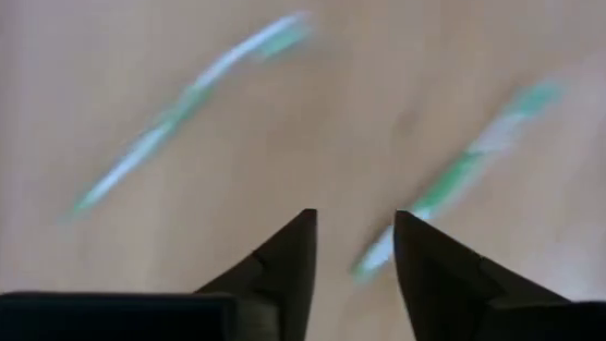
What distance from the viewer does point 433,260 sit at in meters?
0.07

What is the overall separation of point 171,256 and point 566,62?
0.30 m

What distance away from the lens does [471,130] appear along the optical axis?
234mm

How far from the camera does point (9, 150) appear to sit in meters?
0.22

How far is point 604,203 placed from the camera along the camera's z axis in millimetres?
255

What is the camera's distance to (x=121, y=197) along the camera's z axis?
0.23 m

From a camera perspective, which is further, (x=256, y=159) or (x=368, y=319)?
(x=368, y=319)

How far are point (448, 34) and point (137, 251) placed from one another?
0.25 m

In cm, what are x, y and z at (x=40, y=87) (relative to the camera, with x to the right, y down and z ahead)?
(-15.5, -4.9, 21.5)

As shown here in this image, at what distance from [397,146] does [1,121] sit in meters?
0.24

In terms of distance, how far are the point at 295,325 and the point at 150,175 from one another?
187 millimetres

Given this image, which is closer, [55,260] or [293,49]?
[293,49]

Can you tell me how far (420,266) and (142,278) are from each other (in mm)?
223

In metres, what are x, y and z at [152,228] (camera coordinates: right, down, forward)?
(-0.100, 0.038, 0.240)

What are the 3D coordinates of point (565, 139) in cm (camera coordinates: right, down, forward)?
(18.7, -2.2, 24.0)

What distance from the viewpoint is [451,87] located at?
22.7 centimetres

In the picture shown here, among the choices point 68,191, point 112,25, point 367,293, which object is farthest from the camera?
point 367,293

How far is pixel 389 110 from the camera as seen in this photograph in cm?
22.8

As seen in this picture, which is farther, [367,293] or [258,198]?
[367,293]

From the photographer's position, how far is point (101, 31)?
209 millimetres

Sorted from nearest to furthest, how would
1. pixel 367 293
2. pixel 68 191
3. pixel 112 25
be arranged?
1. pixel 112 25
2. pixel 68 191
3. pixel 367 293

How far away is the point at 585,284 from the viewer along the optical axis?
27.2 centimetres

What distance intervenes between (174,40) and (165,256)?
14.1 cm
